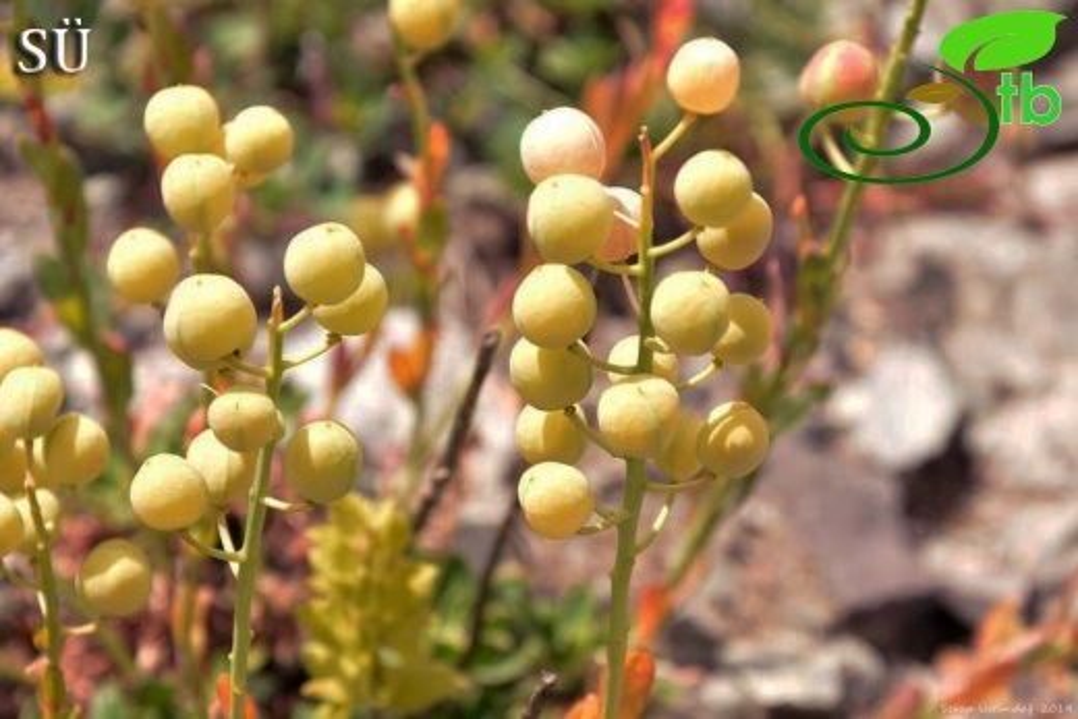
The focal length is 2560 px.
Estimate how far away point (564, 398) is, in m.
0.184
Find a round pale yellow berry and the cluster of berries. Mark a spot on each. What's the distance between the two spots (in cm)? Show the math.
Round pale yellow berry: at (210, 322), depth ≈ 18.1 cm
Cluster of berries: at (668, 307), depth ≈ 18.0 cm
Offset in the image plane ≈ 3.2 cm
Depth offset = 18.1 - 18.0 = 0.1 cm
Straight-line distance = sqrt(offset in the image plane^2 + depth offset^2) = sqrt(3.2^2 + 0.1^2) = 3.2 cm
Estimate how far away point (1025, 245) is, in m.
0.410
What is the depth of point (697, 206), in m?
0.182
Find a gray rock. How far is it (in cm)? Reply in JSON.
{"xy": [902, 407], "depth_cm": 37.2}
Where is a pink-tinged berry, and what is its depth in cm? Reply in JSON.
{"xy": [840, 79], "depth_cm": 23.1}
